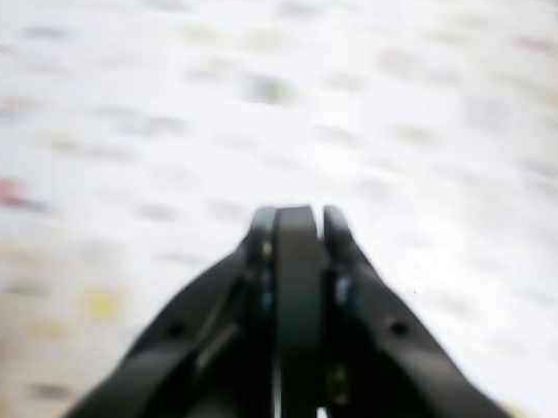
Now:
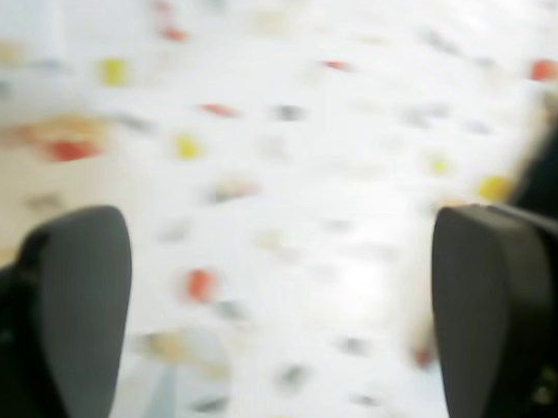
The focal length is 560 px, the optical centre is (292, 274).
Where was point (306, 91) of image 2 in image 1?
out of view
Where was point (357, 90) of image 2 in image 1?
out of view
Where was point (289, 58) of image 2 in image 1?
out of view
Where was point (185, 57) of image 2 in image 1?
out of view
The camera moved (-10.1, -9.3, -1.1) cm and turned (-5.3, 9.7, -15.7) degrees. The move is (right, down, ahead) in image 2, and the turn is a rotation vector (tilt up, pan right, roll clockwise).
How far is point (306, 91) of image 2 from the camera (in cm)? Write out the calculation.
In image 1: out of view, so can't triangulate
Depth ≈ 21.9 cm
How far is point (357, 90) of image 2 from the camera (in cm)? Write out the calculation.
In image 1: out of view, so can't triangulate
Depth ≈ 22.4 cm
